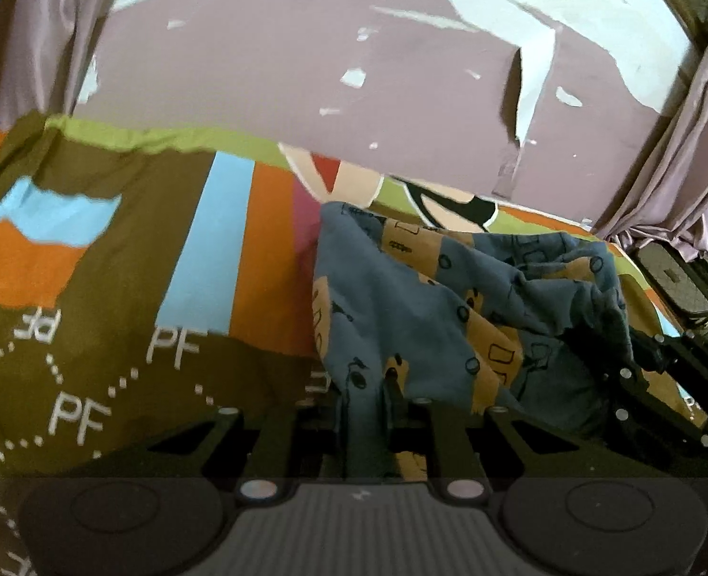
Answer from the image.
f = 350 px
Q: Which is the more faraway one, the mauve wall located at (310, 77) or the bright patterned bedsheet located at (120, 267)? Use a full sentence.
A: Seen from the camera, of the mauve wall located at (310, 77) and the bright patterned bedsheet located at (120, 267) the further one is the mauve wall.
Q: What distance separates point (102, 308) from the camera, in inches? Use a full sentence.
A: Point (102, 308) is at a depth of 7.0 in.
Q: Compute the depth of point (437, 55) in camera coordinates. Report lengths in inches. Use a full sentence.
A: Point (437, 55) lies at roughly 14.1 in from the camera.
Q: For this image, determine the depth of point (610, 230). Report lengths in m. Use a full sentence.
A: Seen from the camera, point (610, 230) lies at a depth of 0.597 m.
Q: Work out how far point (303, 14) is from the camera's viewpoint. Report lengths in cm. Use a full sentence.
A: In this image, the depth of point (303, 14) is roughly 29.9 cm.
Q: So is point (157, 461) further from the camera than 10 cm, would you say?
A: no
